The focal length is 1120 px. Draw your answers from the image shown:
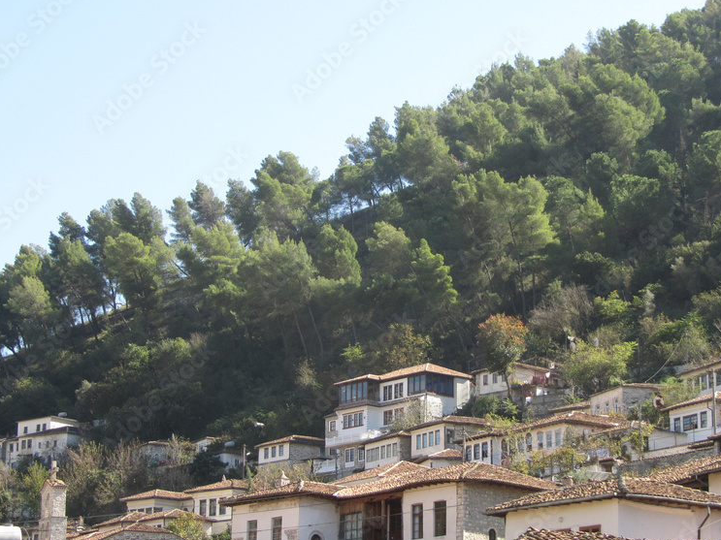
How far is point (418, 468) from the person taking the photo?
36360 millimetres

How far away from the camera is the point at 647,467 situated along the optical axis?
39.5m

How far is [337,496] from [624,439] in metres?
15.6

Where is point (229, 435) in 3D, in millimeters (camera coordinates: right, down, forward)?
(-7862, 9974, 67641)

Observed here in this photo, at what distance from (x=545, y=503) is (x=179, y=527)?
2778 centimetres

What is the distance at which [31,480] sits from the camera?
6650 cm

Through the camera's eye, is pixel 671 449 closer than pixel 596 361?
Yes

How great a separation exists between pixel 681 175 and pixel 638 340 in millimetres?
13558

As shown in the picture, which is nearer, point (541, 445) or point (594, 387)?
point (541, 445)

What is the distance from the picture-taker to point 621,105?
75.5m

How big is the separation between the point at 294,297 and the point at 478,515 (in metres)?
45.4

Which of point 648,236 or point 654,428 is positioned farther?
point 648,236

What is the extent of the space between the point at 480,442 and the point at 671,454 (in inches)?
464

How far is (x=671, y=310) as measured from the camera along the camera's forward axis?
61.8 m

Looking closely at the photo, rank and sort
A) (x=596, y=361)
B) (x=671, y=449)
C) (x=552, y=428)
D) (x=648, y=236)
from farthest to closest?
(x=648, y=236), (x=596, y=361), (x=552, y=428), (x=671, y=449)

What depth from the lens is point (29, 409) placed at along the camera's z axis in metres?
80.8

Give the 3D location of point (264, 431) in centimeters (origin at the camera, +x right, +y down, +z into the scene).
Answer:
(-570, 963, 6681)

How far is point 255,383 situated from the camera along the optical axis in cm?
7620

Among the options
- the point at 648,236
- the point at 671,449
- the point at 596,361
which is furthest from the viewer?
the point at 648,236

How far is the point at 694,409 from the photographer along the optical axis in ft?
144

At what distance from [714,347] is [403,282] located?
68.0 feet

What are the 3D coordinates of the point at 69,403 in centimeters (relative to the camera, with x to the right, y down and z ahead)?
(-2059, 949, 8016)

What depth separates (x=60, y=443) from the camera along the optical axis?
2897 inches
